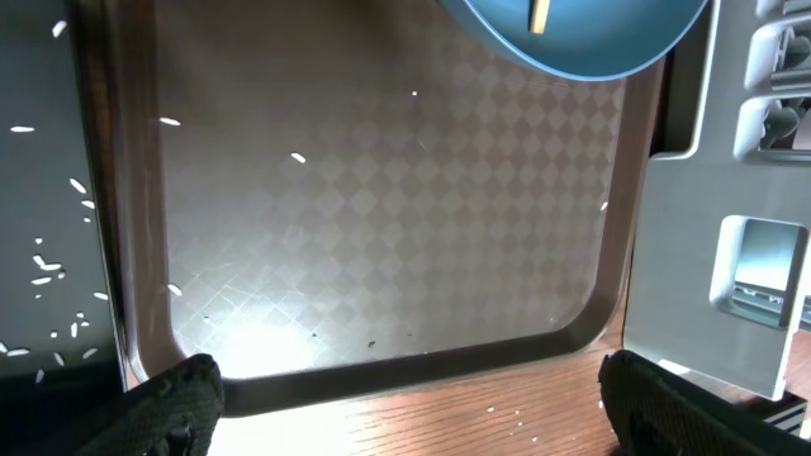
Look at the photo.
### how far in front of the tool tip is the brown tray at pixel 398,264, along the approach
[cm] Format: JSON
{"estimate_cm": 12.8}

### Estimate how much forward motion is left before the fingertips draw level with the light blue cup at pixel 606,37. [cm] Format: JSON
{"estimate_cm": 18.6}

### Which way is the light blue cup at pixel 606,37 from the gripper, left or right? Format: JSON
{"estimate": "right"}

